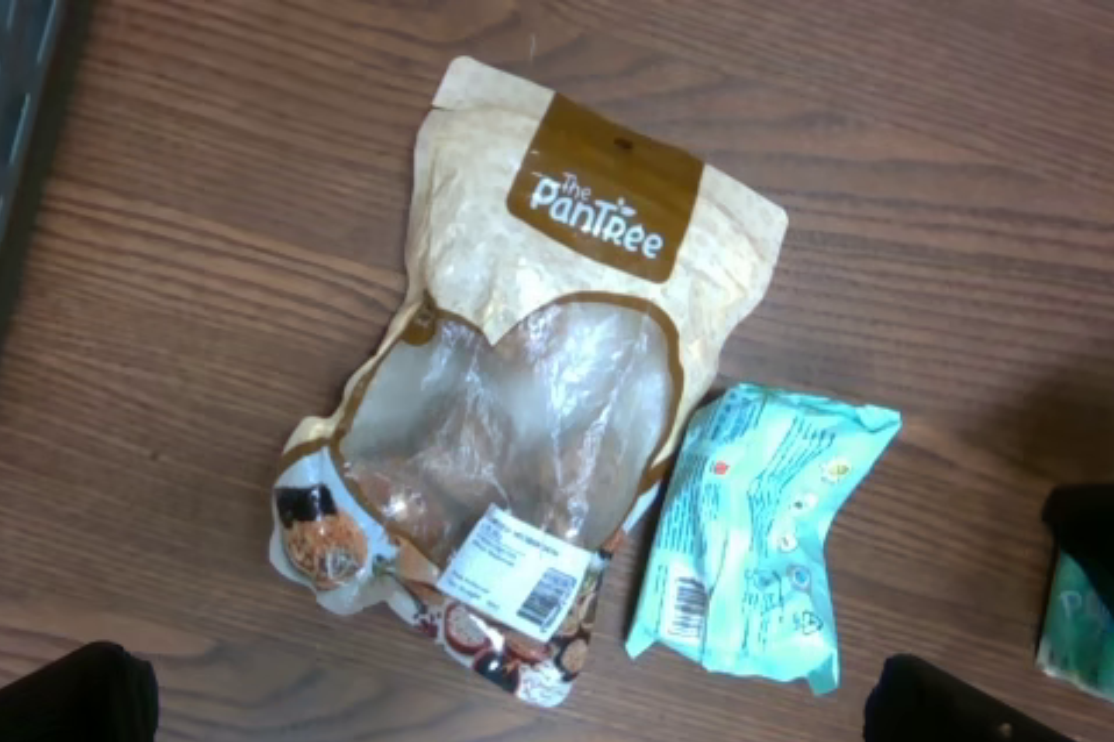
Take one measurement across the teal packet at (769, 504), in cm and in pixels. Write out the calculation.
Real size ≈ 11.2 cm
Edges: (729, 672), (796, 394)
Size in the image = √((796 − 729)² + (672 − 394)²) = 286 px
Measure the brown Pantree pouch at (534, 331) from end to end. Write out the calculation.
Real size ≈ 21.2 cm
Edges: (401, 616), (629, 130)
Size in the image = √((629 − 401)² + (616 − 130)²) = 537 px
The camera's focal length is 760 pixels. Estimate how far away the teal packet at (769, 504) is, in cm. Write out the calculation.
Distance = focal length × real size ÷ size in the image = 760 × 11.2 ÷ 286 = 29.8 cm
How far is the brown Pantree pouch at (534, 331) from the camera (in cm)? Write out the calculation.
Distance = focal length × real size ÷ size in the image = 760 × 21.2 ÷ 537 = 30.0 cm
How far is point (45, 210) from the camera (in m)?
0.30
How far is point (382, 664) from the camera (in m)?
0.31
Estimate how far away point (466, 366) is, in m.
0.27
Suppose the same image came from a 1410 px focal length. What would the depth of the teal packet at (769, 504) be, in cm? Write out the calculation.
Distance = focal length × real size ÷ size in the image = 1410 × 11.2 ÷ 286 = 55.2 cm
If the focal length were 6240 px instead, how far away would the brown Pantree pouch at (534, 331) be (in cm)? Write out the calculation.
Distance = focal length × real size ÷ size in the image = 6240 × 21.2 ÷ 537 = 246.3 cm
